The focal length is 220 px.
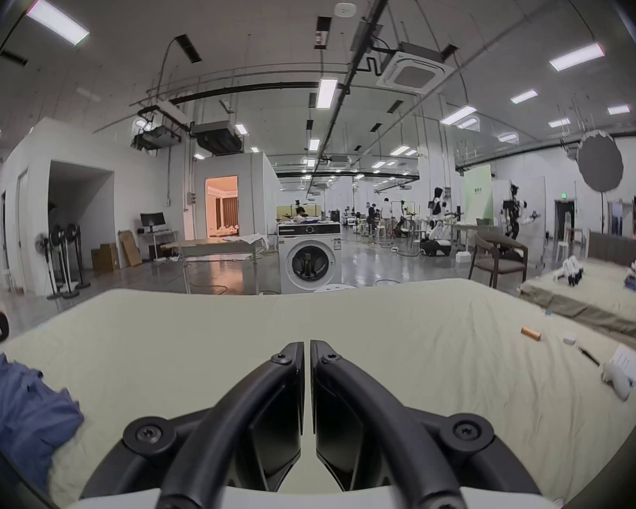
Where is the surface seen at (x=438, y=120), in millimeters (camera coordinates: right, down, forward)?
(4107, -4444, 5785)

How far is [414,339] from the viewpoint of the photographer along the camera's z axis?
0.533 meters

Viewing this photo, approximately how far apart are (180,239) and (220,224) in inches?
57.87

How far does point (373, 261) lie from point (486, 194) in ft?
10.260

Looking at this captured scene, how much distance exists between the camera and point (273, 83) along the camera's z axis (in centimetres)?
352.4

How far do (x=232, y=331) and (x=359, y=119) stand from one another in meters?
9.617

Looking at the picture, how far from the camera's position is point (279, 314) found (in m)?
0.737

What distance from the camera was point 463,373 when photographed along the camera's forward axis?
36.8 centimetres

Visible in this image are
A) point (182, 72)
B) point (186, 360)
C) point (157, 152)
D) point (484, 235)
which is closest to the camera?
point (186, 360)

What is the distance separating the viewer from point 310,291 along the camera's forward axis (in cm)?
201.4

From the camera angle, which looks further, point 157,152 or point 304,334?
point 157,152

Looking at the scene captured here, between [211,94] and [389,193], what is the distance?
270.69 inches

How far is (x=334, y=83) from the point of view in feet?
10.421

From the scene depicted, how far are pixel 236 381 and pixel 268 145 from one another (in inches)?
370.95

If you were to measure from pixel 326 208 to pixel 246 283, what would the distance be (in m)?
5.466

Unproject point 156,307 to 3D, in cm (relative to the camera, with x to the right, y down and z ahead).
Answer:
(-66.1, 22.4, 73.3)

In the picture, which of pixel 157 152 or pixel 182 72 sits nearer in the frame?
pixel 182 72

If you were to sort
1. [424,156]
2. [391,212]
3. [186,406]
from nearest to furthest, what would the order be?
[186,406] → [424,156] → [391,212]

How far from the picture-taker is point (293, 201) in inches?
305.68

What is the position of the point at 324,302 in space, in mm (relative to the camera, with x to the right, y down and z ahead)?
(26, 185, 846)

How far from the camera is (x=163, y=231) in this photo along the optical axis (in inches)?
192.63

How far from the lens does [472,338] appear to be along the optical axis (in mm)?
484

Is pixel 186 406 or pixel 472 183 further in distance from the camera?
pixel 472 183
